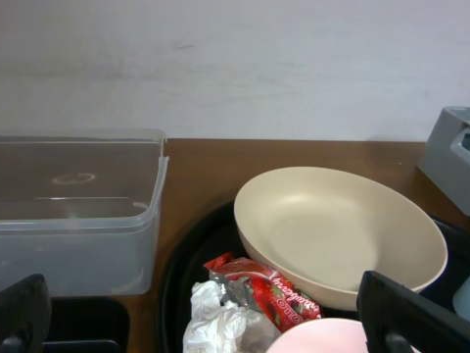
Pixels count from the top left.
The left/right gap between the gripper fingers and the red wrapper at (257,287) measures 4 cm right.
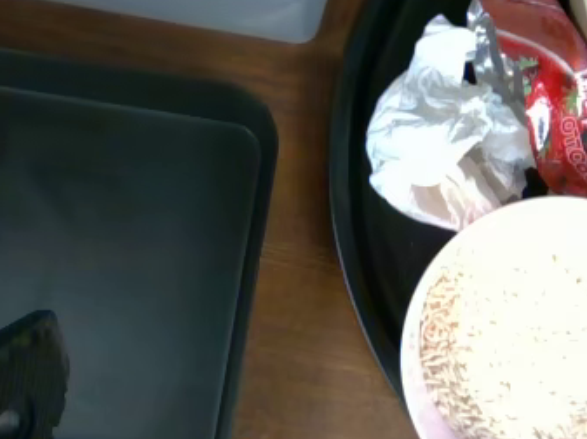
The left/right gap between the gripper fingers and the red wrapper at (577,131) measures 10 cm right.
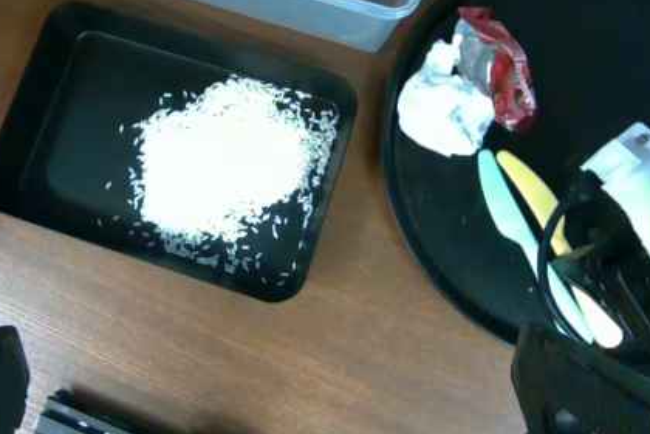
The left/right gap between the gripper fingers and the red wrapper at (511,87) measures 19 cm right.
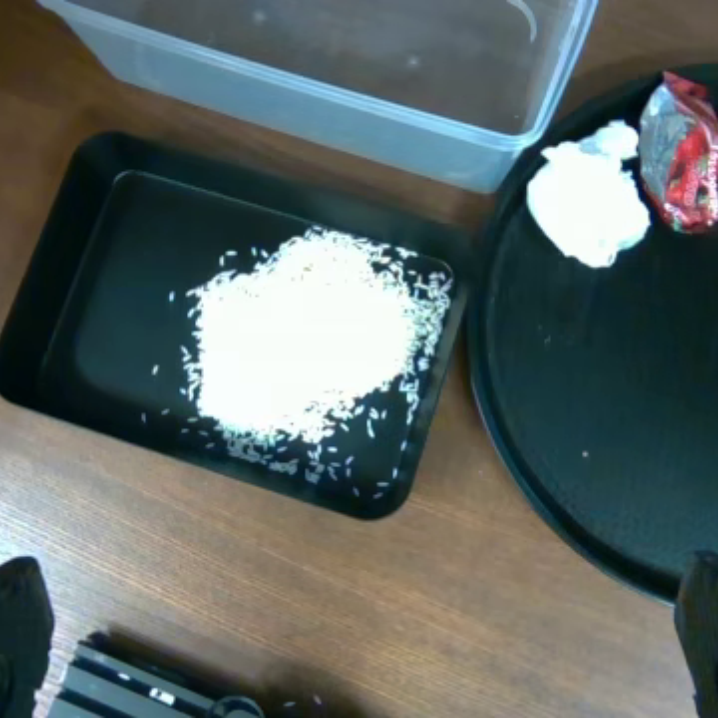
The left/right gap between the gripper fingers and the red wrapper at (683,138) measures 20 cm right.
